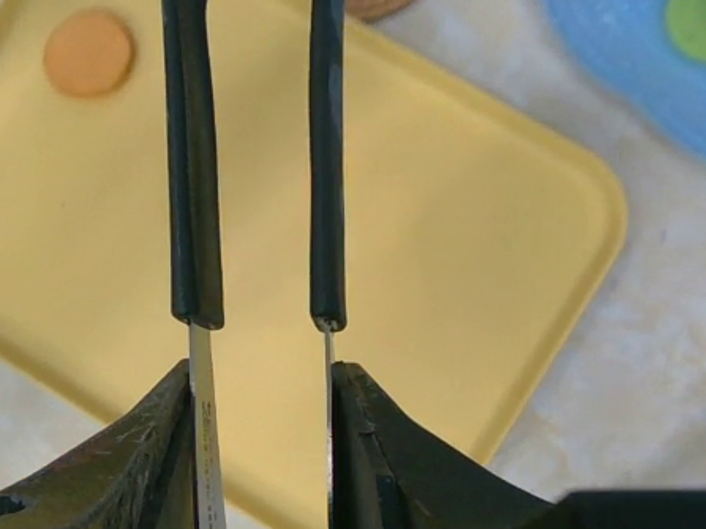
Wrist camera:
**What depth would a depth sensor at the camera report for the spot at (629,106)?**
around 332 mm

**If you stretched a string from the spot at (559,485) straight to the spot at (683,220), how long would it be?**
around 137 mm

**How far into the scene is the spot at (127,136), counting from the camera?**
around 323 mm

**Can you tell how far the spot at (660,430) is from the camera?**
around 331 mm

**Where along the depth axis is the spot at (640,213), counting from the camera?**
around 332 mm

